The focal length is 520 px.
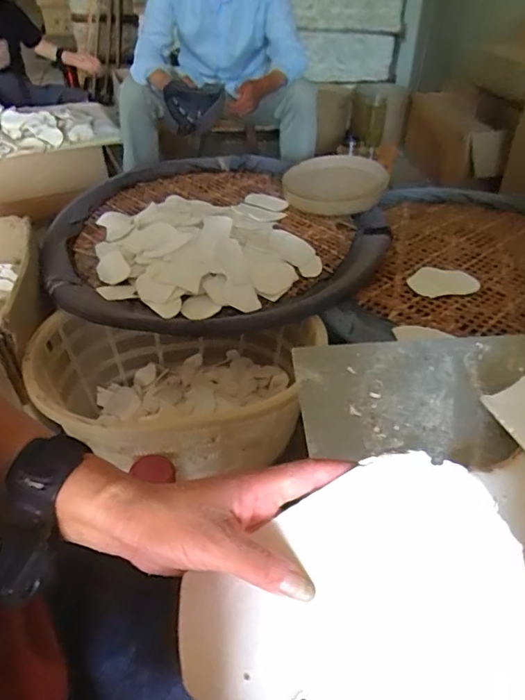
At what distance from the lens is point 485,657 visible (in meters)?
0.255

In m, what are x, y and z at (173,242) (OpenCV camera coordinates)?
(-0.209, -0.253, 1.216)

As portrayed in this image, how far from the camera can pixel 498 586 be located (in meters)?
0.267

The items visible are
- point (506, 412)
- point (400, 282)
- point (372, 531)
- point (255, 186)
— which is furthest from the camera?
point (255, 186)

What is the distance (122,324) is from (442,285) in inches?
28.28

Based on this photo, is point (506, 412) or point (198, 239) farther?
point (198, 239)

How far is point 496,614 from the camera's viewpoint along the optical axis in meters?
0.262

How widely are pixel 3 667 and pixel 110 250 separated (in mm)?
1097

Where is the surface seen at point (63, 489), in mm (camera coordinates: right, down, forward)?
(-119, 83, 309)

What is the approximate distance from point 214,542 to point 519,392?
35.3cm

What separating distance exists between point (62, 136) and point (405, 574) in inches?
88.09

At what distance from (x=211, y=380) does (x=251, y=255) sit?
0.317m

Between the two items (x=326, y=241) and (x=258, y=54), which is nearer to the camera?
(x=326, y=241)

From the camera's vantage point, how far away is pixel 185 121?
171.8 centimetres

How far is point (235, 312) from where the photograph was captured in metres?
1.123

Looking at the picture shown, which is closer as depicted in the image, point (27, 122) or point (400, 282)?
point (400, 282)

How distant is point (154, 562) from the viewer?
0.974 feet

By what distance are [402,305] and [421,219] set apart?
18.57 inches

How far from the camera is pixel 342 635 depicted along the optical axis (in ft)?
0.916

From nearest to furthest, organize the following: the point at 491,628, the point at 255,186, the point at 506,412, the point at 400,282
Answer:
the point at 491,628 < the point at 506,412 < the point at 400,282 < the point at 255,186

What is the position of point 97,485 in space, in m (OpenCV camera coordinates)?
(-0.098, 0.080, 0.306)

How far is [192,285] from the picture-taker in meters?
1.168

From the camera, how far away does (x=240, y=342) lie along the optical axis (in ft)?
4.336
